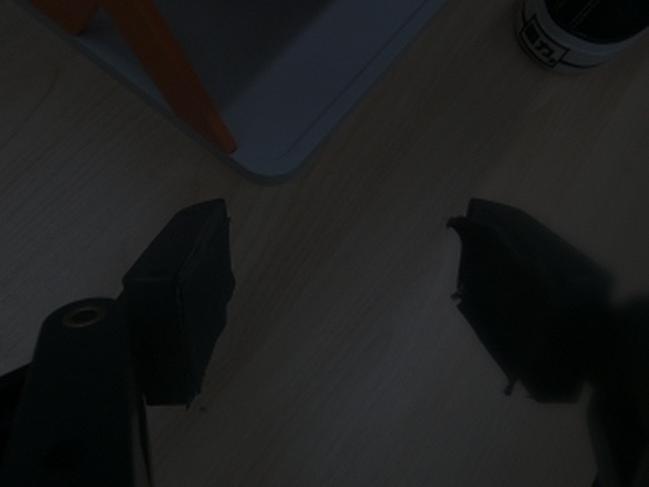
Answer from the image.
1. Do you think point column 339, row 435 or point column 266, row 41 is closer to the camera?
Point column 339, row 435.
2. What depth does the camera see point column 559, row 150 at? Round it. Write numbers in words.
Eleven inches.
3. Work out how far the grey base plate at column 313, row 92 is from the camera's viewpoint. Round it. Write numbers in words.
Ten inches.
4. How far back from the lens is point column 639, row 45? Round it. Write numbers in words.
Thirteen inches.
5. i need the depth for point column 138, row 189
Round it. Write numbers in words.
Nine inches.
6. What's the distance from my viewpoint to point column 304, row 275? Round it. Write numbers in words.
Nine inches.
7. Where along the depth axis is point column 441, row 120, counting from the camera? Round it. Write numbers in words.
Eleven inches.
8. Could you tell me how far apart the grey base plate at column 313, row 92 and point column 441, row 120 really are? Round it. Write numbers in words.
Three inches.
